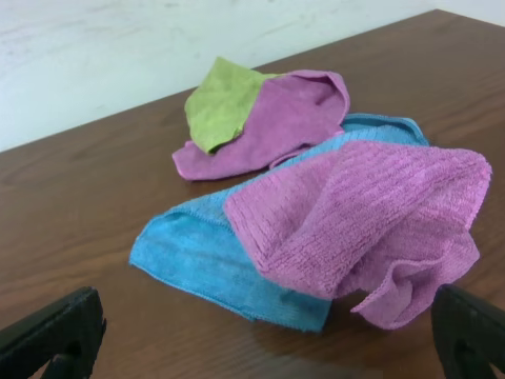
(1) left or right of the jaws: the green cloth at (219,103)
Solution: I'm going with left.
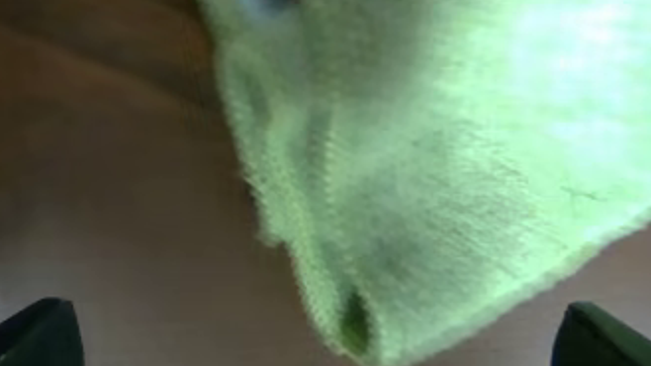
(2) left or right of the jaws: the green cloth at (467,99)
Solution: I'm going with right.
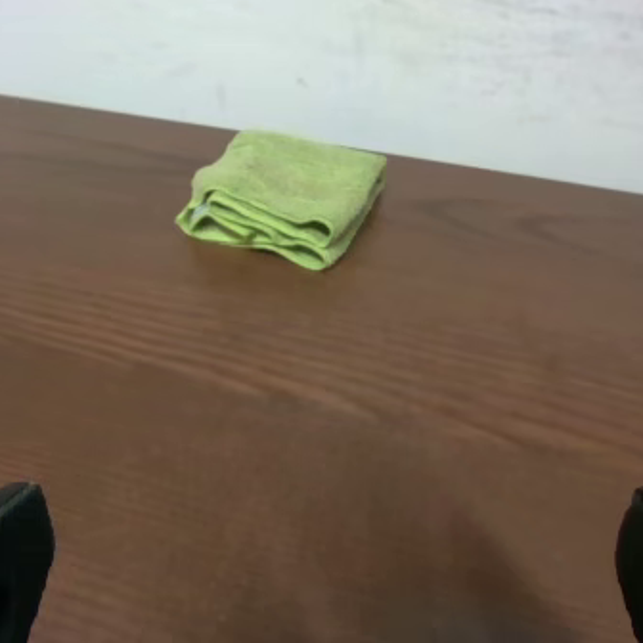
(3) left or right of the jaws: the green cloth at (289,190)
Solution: I'm going with left.
